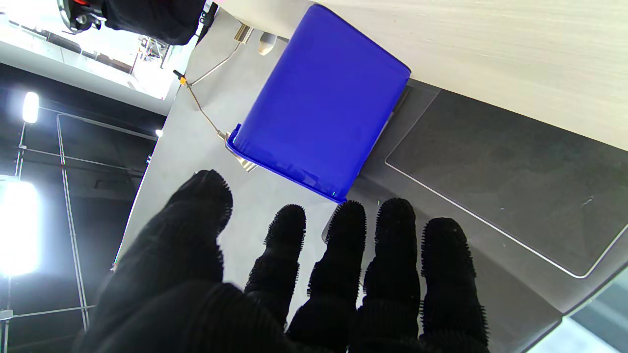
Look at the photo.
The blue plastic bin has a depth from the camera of 413 mm.
